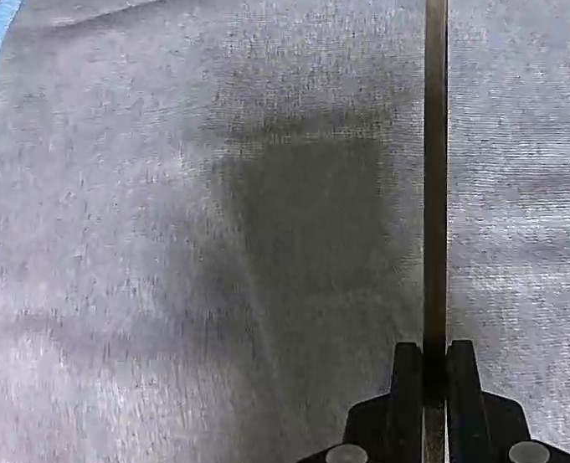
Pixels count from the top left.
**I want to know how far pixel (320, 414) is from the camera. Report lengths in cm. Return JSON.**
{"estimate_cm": 21.0}

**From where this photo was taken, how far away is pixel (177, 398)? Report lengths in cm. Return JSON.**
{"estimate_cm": 22.6}

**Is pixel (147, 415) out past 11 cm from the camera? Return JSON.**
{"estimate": true}

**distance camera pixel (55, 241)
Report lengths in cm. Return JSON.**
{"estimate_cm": 26.6}

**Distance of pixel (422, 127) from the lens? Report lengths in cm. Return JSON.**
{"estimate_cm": 23.9}

